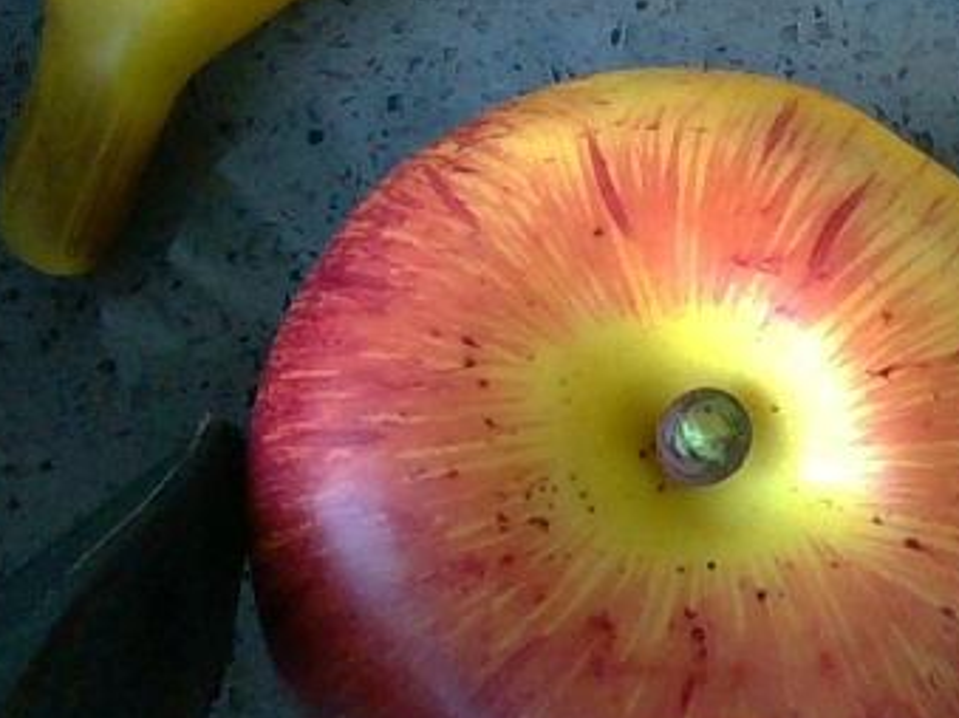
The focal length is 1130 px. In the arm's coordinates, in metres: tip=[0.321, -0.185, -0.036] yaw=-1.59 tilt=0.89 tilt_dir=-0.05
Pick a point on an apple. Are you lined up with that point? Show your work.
Apple: at (666, 450)
Spot straight below the gripper: (690, 463)
Gap right in the image ≈ -0.005 m
Gap up in the image ≈ -0.002 m
Image right, in the arm's axes = (cos(yaw), sin(yaw)) = (cos(-1.59), sin(-1.59)) = (-0.019, -1.000)
Image up, in the arm's axes = (-sin(yaw), cos(yaw)) = (1.000, -0.019)
Move = gap right × image right + gap up × image up = -0.005 × (-0.019, -1.000) + (-0.002) × (1.000, -0.019) = (-0.002, 0.005) m
Target = tip + move = (0.321, -0.185) + (-0.002, 0.005) = (0.319, -0.180) m
Length of the move = √((-0.002)² + 0.005²) = 0.005 m
Lined up (within 0.02 m)? 0.005 < 0.02, so yes
